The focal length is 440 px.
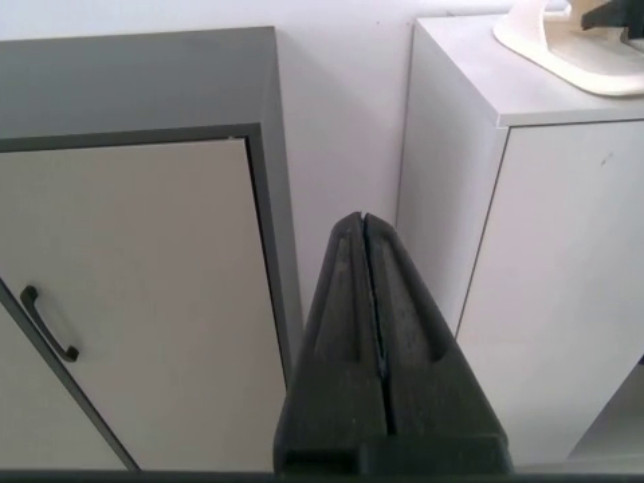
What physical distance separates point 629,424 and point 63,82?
729 millimetres

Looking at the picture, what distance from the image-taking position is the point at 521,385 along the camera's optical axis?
16.68 inches

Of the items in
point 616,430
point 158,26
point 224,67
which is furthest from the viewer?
point 616,430

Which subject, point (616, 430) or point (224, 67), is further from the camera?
point (616, 430)

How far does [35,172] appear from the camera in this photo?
25.0cm

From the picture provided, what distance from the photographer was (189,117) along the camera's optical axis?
9.89 inches

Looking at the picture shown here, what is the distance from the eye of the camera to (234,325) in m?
0.345

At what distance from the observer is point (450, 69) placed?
0.316m

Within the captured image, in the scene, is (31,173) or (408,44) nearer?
(31,173)

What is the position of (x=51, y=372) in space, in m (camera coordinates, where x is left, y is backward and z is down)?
(0.225, -0.365, 0.109)

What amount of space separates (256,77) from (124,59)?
0.382 feet

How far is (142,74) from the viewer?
1.021 feet

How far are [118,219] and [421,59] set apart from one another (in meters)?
0.285

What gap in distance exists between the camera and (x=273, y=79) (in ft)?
1.118

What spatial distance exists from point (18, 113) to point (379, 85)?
1.008 feet

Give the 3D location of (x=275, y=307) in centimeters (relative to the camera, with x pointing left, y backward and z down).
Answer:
(3.5, -33.9, 5.1)

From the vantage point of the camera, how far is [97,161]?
249 millimetres

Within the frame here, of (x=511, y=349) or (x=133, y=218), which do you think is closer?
(x=133, y=218)

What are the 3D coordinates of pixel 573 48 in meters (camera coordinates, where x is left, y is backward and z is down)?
(-0.170, -0.295, -0.130)

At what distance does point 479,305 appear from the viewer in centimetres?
34.5

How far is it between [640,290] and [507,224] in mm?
148

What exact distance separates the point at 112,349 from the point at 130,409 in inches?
3.64

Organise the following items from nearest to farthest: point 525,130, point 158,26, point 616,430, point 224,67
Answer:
point 525,130, point 224,67, point 158,26, point 616,430
